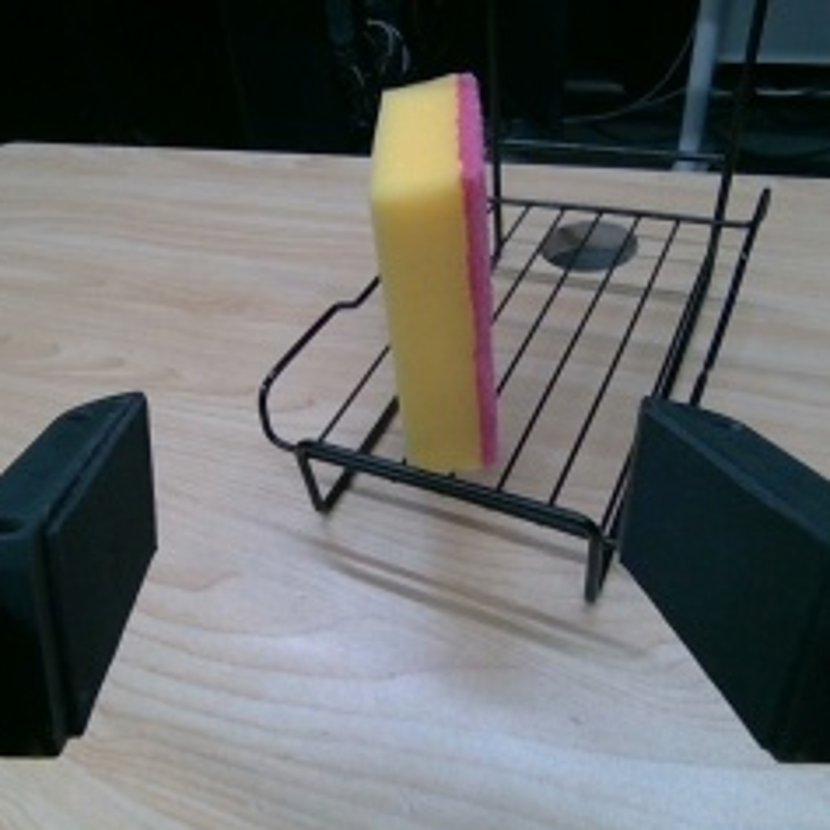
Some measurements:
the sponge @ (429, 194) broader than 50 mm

no

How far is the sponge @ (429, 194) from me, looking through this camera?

19.4 cm

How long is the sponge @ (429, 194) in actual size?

12.1 cm

